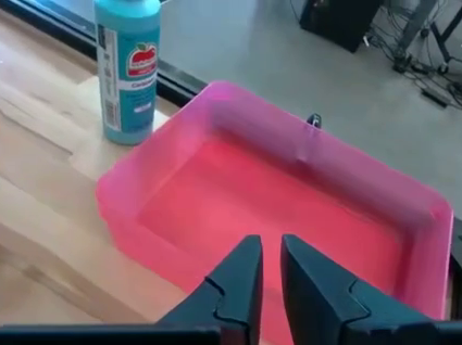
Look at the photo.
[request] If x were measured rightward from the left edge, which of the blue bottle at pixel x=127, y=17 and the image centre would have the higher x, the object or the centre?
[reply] the centre
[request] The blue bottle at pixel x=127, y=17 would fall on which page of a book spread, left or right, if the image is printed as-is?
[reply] left
